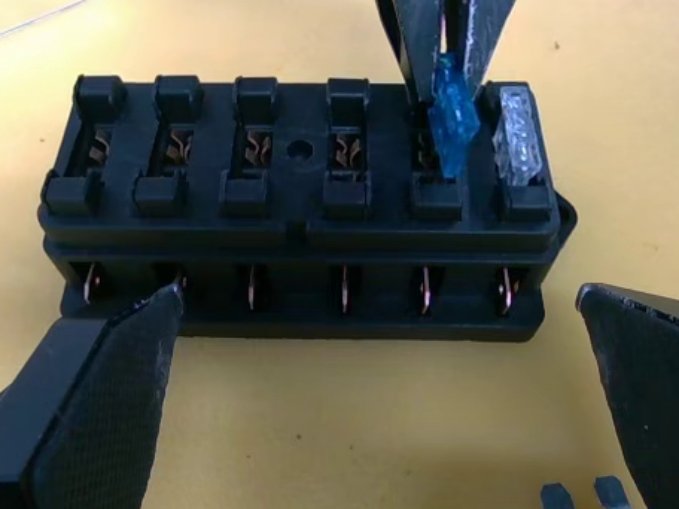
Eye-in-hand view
Tell me the distance from the camera to pixel (548, 420).
(A) 10.6 cm
(B) 22.2 cm
=> A
Tell me the distance from the camera to the grey fuse located at (520, 139).
(A) 10.0 cm
(B) 16.1 cm
=> A
distance from camera to the blue fuse located at (454, 133)?
(A) 9.3 cm
(B) 5.9 cm
(C) 14.9 cm
=> A
how far away is pixel (288, 137) from the camera in this shot
(A) 20.2 cm
(B) 38.0 cm
(C) 10.7 cm
=> C
Pixel (383, 326) is how far from the camera?
(A) 21.8 cm
(B) 10.9 cm
(C) 43.3 cm
=> B
